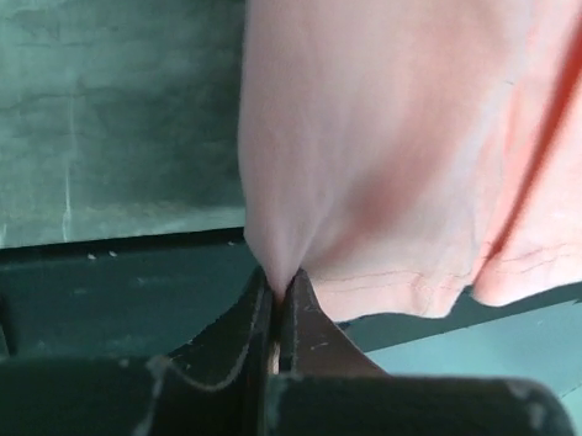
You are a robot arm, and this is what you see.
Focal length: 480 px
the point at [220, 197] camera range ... 0.160 meters
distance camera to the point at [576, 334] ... 0.494 meters
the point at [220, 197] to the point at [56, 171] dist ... 0.050 meters
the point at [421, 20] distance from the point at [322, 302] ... 0.095 meters
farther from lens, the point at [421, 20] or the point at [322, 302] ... the point at [322, 302]
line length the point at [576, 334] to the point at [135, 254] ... 0.495 meters
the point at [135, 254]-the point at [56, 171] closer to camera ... the point at [56, 171]
